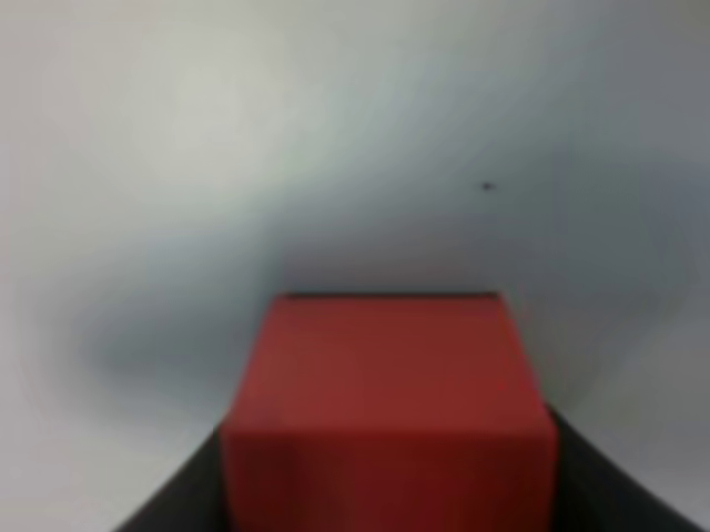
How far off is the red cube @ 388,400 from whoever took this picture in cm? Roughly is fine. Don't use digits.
ten centimetres
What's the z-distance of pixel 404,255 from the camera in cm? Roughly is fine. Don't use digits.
twelve centimetres
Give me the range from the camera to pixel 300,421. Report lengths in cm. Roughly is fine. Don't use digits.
ten centimetres
